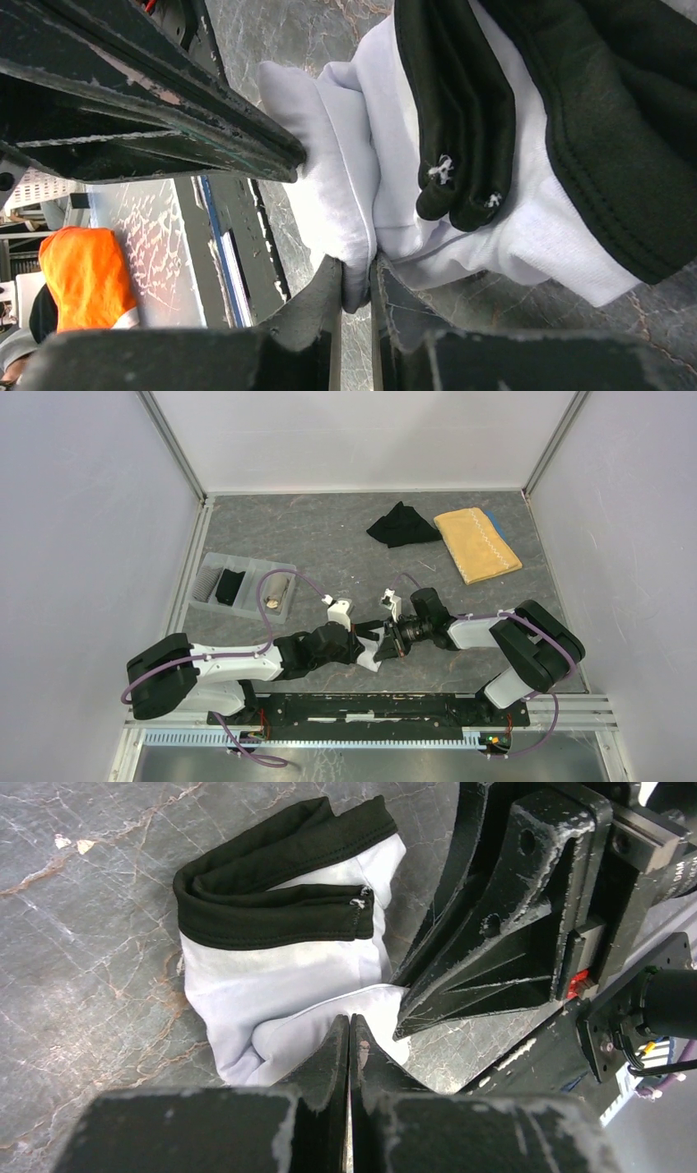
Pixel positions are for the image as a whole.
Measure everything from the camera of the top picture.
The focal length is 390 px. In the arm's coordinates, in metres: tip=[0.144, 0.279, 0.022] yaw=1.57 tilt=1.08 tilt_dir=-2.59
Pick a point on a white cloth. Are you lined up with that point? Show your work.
White cloth: at (358, 223)
Where the gripper would land if it went straight down: (390, 254)
Gap right in the picture ≈ 0.017 m (measured in the arm's xy plane; from this camera angle, the point appears left of the landing spot)
Gap up in the picture ≈ 0.015 m
Picture right, in the arm's axes = (cos(yaw), sin(yaw)) = (cos(1.57), sin(1.57)) = (0.001, 1.000)
Picture up, in the arm's axes = (-sin(yaw), cos(yaw)) = (-1.000, 0.001)
Move = gap right * picture right + gap up * picture up = 0.017 * (0.001, 1.000) + 0.015 * (-1.000, 0.001) = (-0.015, 0.017) m
Goal = tip + move = (0.144, 0.279) + (-0.015, 0.017) = (0.129, 0.296) m
Distance to move = sqrt((-0.015)^2 + 0.017^2) = 0.023 m
Lined up (within 0.02 m)? 0.023 >= 0.02, so no
